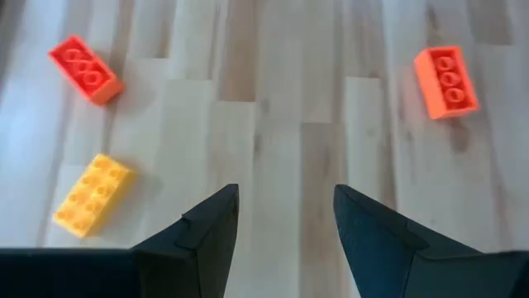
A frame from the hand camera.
Prompt: Would rotating the camera to the left push the yellow-orange block at pixel (100, 189) further from the centre of view?
(A) no (B) yes
Response: (A)

Prompt: Suppose a haze effect is added that grows stronger toward the bottom of the picture; which of the yellow-orange block at pixel (100, 189) or the red block at pixel (87, 71) looks hazier?
(A) the red block (B) the yellow-orange block
Response: (B)

